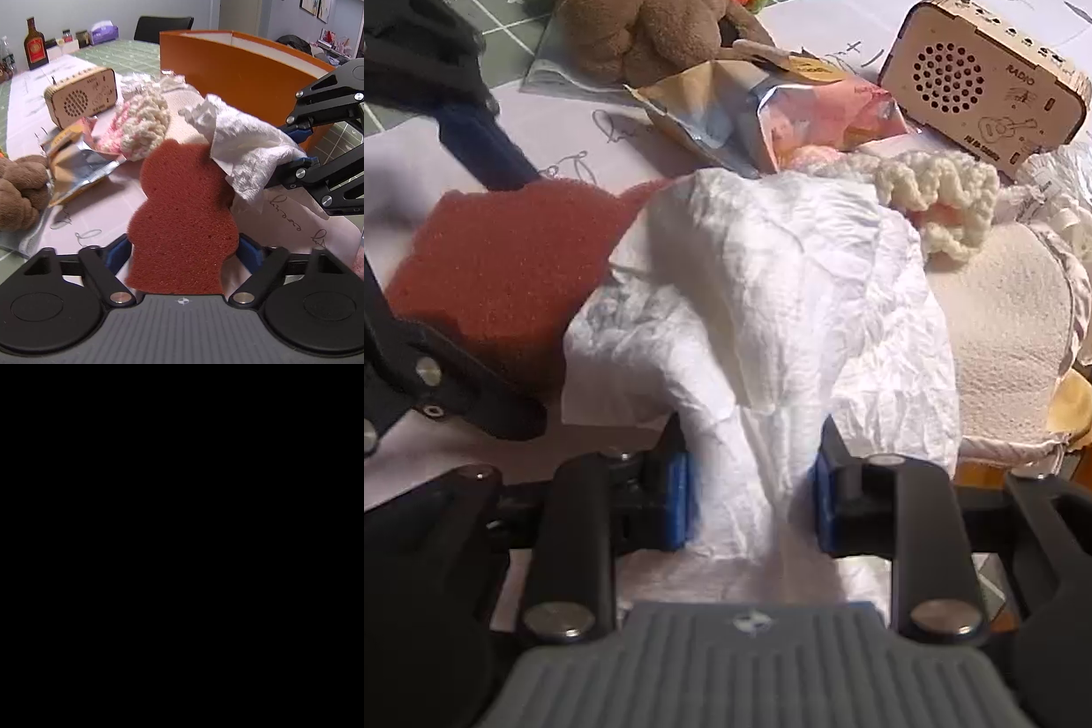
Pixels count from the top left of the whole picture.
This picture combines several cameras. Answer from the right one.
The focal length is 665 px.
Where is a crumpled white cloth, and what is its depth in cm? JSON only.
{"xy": [792, 294], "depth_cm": 12.6}
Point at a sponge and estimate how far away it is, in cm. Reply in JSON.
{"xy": [519, 259], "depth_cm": 18.2}
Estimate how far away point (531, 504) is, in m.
0.088
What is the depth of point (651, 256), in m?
0.141
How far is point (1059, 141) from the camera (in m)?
0.334
